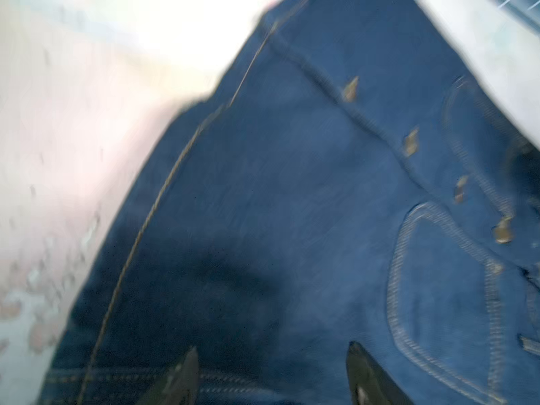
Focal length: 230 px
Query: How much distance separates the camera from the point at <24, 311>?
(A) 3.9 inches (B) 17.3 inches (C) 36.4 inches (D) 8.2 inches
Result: (A) 3.9 inches
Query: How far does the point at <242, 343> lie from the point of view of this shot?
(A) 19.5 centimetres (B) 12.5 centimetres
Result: (B) 12.5 centimetres
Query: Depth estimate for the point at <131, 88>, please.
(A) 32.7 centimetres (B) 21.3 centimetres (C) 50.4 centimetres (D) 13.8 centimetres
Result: (D) 13.8 centimetres
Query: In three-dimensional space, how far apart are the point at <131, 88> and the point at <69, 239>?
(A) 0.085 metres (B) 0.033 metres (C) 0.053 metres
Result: (A) 0.085 metres
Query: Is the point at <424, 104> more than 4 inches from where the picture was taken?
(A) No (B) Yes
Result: (B) Yes
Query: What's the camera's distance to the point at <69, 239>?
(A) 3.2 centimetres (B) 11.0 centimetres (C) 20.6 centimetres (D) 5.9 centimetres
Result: (B) 11.0 centimetres
